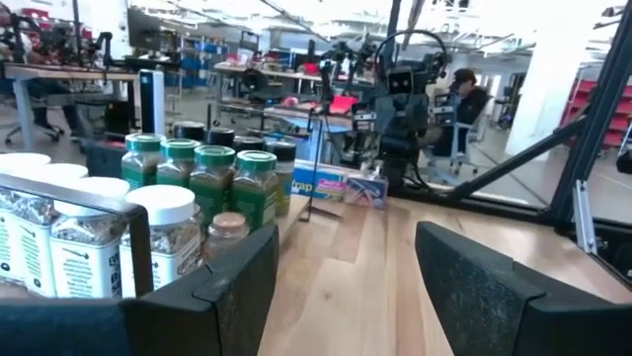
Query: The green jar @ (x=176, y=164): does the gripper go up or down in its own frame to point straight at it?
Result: down
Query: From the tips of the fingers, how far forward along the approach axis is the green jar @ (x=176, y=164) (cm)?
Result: 24.8 cm
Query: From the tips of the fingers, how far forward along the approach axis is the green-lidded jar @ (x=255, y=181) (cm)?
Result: 23.1 cm
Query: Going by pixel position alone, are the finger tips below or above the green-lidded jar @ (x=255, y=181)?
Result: below
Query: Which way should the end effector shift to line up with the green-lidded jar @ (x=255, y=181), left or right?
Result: left
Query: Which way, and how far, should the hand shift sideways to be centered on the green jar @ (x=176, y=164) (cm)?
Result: left by 17.1 cm
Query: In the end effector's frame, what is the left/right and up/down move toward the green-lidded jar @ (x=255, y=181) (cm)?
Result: left by 7.9 cm, down by 6.4 cm
